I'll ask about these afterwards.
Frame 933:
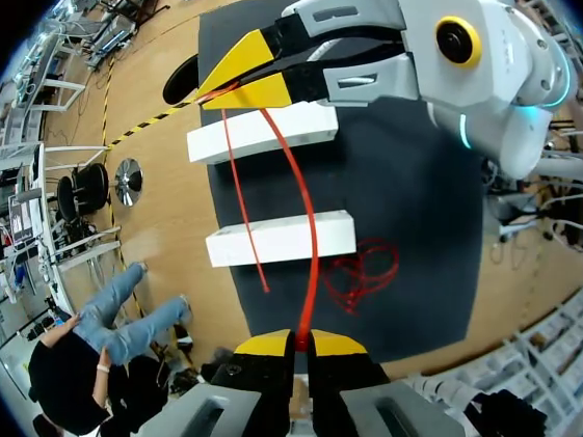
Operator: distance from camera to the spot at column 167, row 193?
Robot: 136.4 cm
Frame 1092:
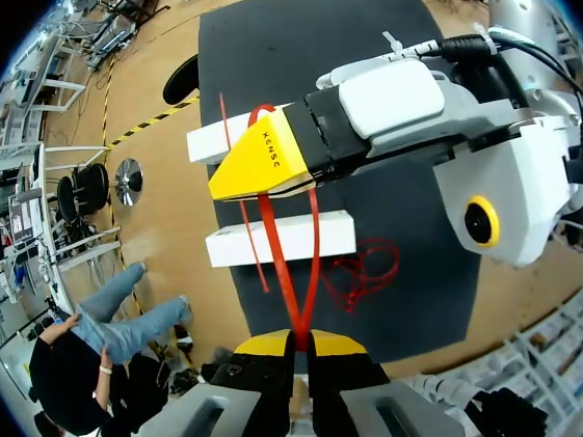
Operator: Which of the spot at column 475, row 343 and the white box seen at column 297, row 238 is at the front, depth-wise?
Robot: the white box seen at column 297, row 238
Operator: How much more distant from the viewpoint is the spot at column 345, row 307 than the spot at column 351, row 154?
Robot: 44.9 cm
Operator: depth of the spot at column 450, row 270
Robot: 46.2 cm
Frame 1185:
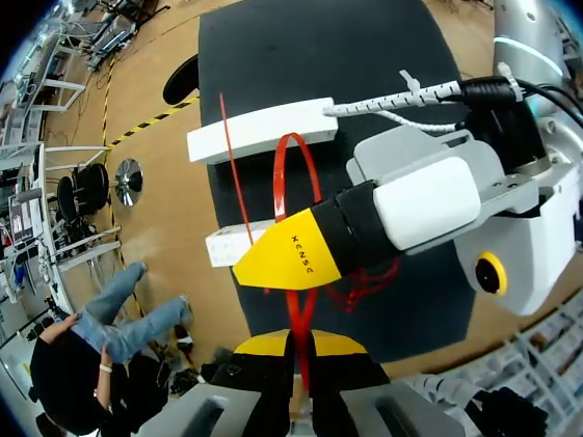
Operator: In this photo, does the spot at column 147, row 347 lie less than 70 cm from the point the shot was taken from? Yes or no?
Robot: no
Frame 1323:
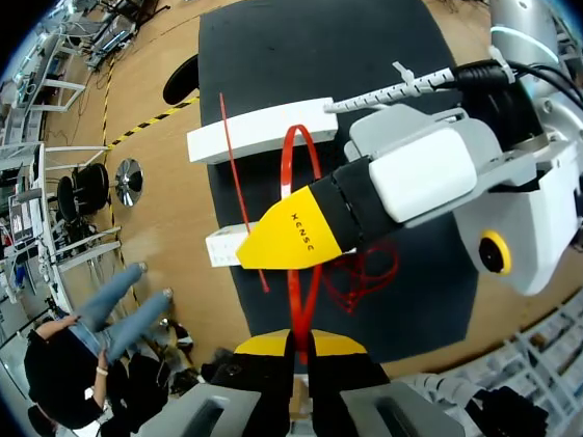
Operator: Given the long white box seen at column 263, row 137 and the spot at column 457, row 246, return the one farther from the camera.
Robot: the spot at column 457, row 246
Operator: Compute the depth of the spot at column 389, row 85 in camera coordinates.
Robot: 41.4 cm
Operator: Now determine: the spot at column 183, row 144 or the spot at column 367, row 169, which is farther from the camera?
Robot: the spot at column 183, row 144
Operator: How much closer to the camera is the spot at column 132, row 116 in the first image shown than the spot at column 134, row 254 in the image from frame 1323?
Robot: 20.0 cm
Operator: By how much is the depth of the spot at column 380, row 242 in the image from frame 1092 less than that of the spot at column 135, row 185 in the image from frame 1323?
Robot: 90.5 cm
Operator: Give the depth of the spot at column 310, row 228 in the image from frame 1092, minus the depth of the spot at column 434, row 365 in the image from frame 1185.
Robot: -89.9 cm
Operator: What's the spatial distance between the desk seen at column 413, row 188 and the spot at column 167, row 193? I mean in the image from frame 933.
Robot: 147.7 cm
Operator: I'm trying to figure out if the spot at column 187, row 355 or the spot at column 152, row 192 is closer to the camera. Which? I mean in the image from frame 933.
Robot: the spot at column 152, row 192
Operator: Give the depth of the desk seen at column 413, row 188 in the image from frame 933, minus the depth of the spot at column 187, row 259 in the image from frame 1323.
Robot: -97.6 cm
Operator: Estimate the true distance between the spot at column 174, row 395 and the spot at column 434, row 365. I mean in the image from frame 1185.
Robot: 292.5 cm
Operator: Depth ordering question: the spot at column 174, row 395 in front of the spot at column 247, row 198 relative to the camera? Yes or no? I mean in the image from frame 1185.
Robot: no
